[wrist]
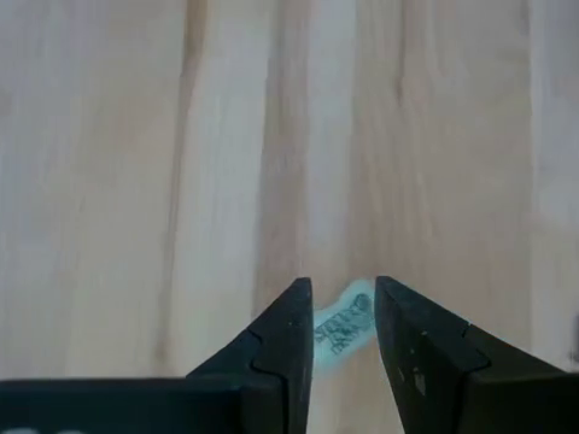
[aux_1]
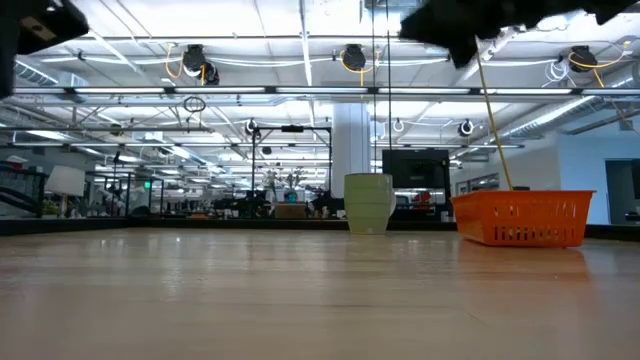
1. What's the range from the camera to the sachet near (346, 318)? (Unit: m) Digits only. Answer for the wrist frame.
0.184
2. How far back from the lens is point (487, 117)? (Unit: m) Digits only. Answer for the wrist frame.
0.198
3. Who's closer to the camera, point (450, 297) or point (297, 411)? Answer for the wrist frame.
point (297, 411)
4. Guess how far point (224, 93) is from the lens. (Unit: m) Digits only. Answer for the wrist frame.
0.209
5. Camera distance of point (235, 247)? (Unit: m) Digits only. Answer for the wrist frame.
0.198
